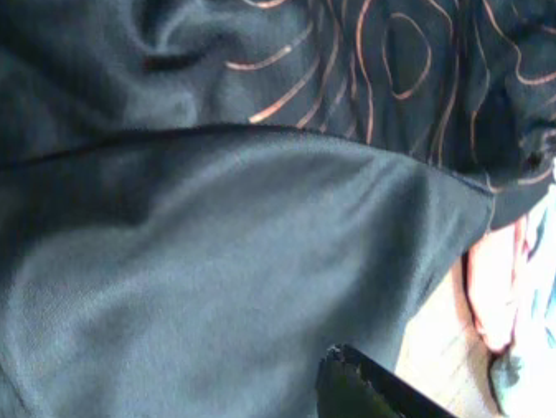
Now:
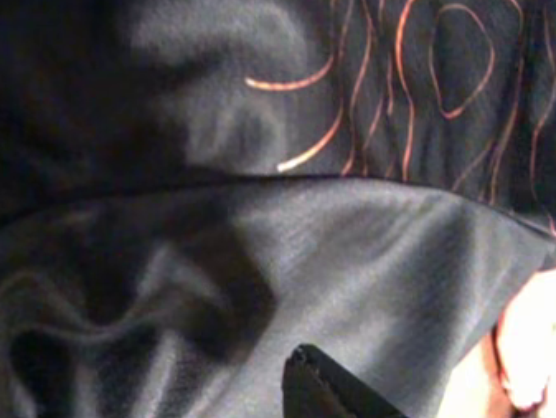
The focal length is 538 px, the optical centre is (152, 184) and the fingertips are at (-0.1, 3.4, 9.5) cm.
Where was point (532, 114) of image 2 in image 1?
[469, 98]
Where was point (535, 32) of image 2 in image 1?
[467, 34]
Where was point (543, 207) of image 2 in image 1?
[482, 167]
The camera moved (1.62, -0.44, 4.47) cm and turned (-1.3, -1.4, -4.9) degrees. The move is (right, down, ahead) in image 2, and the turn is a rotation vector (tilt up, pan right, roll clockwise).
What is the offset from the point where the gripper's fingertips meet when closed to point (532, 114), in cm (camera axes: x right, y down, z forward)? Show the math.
In image 1: (469, 98)
Lens distortion: small
Corrected for the turn = (469, 98) rotated by (1.3, 1.4, 4.9) degrees = (495, 113)
Parallax in x = 495 - 532 = -37 px
Pixels from centre = 495 - 152 = 343 px
Depth = (focal length × move right - pixels from centre × move ahead) / parallax = (538 × 1.62 - 343 × 4.47) / (-37) = (871.56 - 1533.21) / (-37) = -661.65 / (-37) = 17.9 cm
Right of the camera = (x - centre x) × depth / focal length = (532 - 152) × 17.9 / 538 = 12.6 cm
Down from the camera = (y - centre y) × depth / focal length = (114 - 184) × 17.9 / 538 = -2.3 cm
From the fingertips = (right, down, depth) - fingertips = (12.6, -2.3, 17.9) - (-0.1, 3.4, 9.5) = (12.7, -5.7, 8.4) cm
Would the fingertips close on that exact spot? no
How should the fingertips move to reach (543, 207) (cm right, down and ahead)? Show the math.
In image 1: (482, 167)
Lens distortion: small
Corrected for the turn = (482, 167) rotated by (1.3, 1.4, 4.9) degrees = (501, 184)
Parallax in x = 501 - 543 = -42 px
Pixels from centre = 501 - 152 = 349 px
Depth = (focal length × move right - pixels from centre × move ahead) / parallax = (538 × 1.62 - 349 × 4.47) / (-42) = (871.56 - 1560.03) / (-42) = -688.47 / (-42) = 16.4 cm
Right of the camera ≈ 12.1 cm
Down from the camera ≈ 0.7 cm
From the fingertips = (right, down, depth) - fingertips = (12.1, 0.7, 16.4) - (-0.1, 3.4, 9.5) = (12.2, -2.7, 6.9) cm
Would the fingertips close on that exact spot? no
